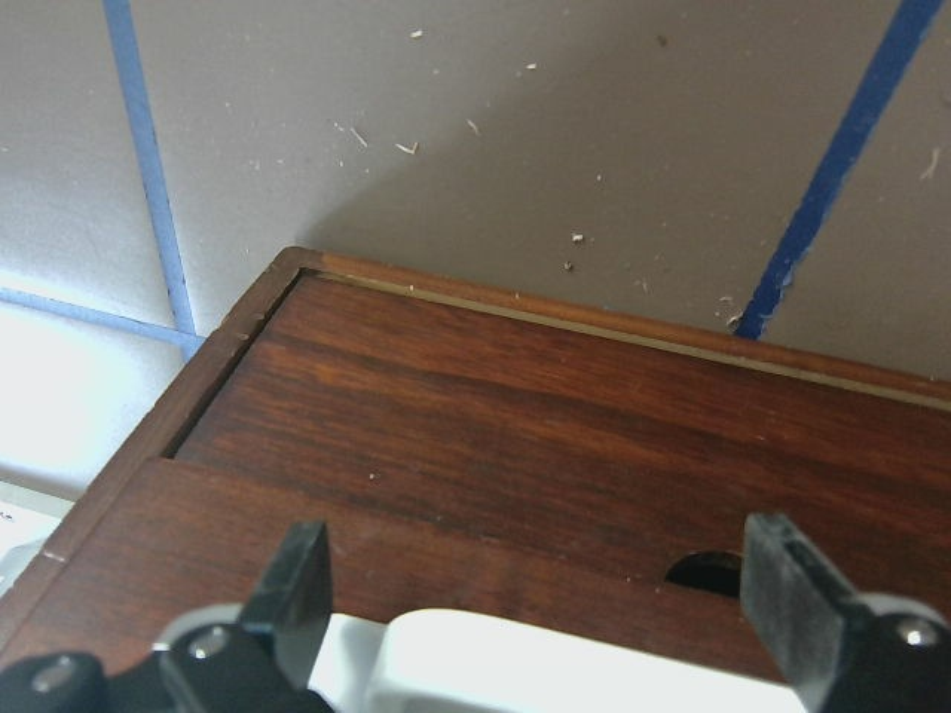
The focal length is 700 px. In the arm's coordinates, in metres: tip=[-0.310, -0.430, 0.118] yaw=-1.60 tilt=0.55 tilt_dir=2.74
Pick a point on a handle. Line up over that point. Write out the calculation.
Handle: pixel (505, 654)
Going straight down, the gripper lands at: (597, 243)
Error right in the image ≈ -0.004 m
Error up in the image ≈ -0.028 m
Image right, in the arm's axes = (cos(yaw), sin(yaw)) = (cos(-1.60), sin(-1.60)) = (-0.029, -1.000)
Image up, in the arm's axes = (-sin(yaw), cos(yaw)) = (1.000, -0.029)
Move = error right × image right + error up × image up = -0.004 × (-0.029, -1.000) + (-0.028) × (1.000, -0.029) = (-0.028, 0.005) m
Goal = tip + move = (-0.310, -0.430) + (-0.028, 0.005) = (-0.338, -0.425) m
Length of the move = √((-0.028)² + 0.005²) = 0.028 m
Already lined up (within 0.02 m)? 0.028 ≥ 0.02, so no
